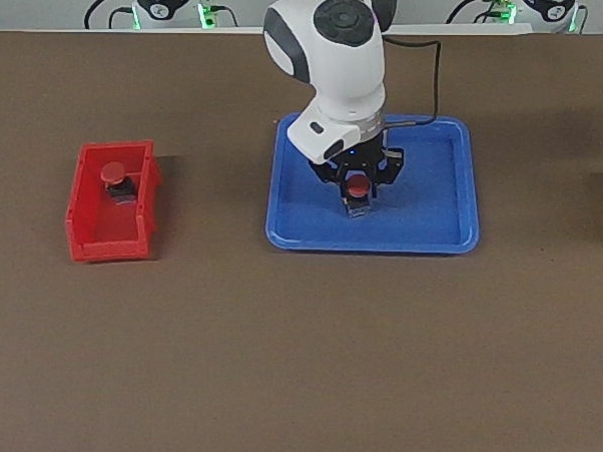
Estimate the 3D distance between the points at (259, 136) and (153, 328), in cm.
37.0
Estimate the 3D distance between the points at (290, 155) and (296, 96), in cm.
14.1
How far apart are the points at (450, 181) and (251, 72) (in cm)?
43.4
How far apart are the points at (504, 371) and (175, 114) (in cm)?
70.1
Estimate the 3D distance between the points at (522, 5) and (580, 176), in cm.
46.9
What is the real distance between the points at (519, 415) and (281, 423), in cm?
31.9
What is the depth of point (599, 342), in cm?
88.6
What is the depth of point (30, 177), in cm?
103.1
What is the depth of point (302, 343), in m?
0.883
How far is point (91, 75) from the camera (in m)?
1.168
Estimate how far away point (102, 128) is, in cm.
109.9
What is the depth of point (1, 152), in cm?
106.0
